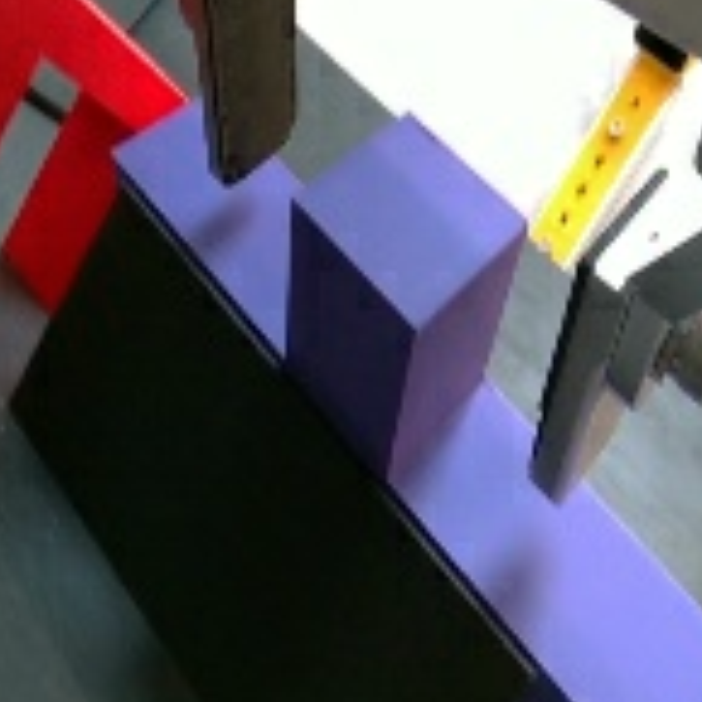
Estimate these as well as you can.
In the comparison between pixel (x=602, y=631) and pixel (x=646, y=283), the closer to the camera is pixel (x=646, y=283).
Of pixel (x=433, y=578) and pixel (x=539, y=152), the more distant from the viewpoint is pixel (x=539, y=152).
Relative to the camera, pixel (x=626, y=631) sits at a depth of 0.135 metres.
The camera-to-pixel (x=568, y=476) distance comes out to 0.134 metres.
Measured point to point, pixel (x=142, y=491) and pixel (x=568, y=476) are 0.088 metres apart.
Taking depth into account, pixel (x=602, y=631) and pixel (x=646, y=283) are 0.053 metres apart.
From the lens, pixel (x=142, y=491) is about 0.161 metres away.
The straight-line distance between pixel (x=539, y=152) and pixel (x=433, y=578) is 0.501 metres.
